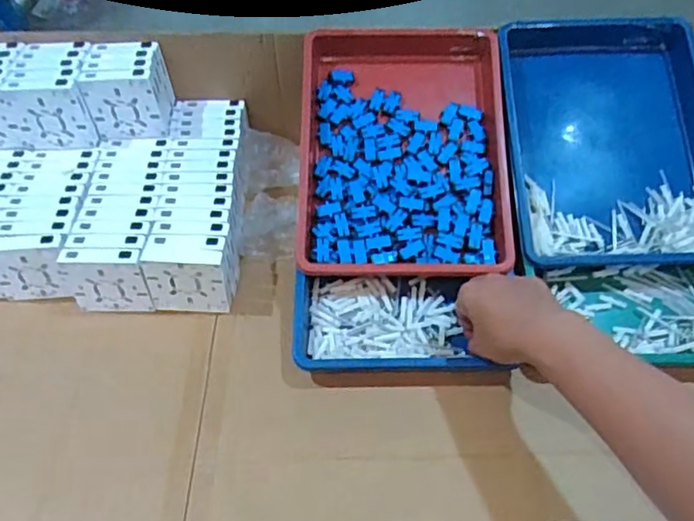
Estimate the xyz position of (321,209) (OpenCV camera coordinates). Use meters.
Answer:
(-0.029, -0.059, 0.681)

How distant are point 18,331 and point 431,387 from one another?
476mm

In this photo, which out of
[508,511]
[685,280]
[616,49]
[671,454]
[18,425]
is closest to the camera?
[671,454]

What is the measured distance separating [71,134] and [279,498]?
1.677 ft

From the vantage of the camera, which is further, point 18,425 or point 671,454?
point 18,425

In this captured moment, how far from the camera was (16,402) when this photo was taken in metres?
0.627

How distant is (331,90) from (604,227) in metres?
0.363

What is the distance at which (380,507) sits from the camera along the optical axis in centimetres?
54.9

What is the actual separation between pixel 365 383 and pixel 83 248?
1.111 feet

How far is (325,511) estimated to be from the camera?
54.7cm

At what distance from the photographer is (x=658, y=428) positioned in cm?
37.5

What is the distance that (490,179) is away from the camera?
0.682 meters

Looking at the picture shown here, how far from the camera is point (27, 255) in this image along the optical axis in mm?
652

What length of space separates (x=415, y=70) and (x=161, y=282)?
0.406 metres

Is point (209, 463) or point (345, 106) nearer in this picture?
point (209, 463)

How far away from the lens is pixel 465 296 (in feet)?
1.882

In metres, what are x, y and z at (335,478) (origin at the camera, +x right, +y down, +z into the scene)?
(-0.011, 0.208, 0.566)

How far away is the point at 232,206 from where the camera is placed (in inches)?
27.25

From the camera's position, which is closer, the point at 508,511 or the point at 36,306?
the point at 508,511

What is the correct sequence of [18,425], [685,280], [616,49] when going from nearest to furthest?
[18,425]
[685,280]
[616,49]

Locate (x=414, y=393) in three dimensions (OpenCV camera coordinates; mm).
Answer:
(69, 137, 609)

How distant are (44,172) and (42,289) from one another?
14.9 cm

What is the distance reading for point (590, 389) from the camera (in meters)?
0.426
